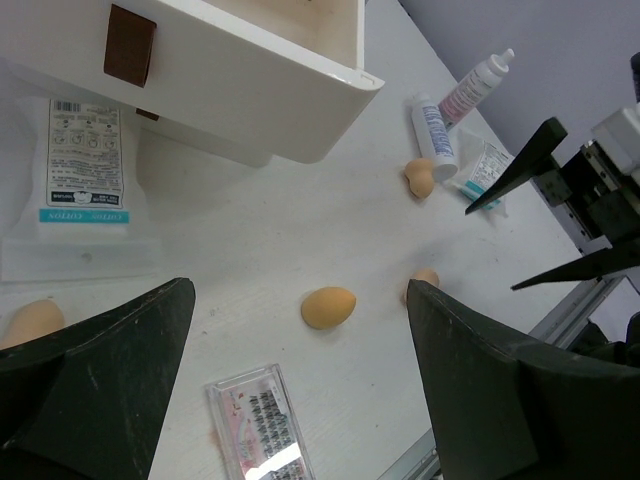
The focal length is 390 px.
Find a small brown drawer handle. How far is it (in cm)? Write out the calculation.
Pixel: (130, 35)
Endpoints: (107, 42), (151, 50)
Size in the image = sqrt((151 - 107)**2 + (50 - 42)**2) = 45 px
True size ~ 2.1 cm
Depth = focal length * true size / size in the image = 390 * 2.1 / 45 = 18.2 cm
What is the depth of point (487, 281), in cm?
54.7
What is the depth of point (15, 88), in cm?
35.9
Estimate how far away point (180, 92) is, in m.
0.224
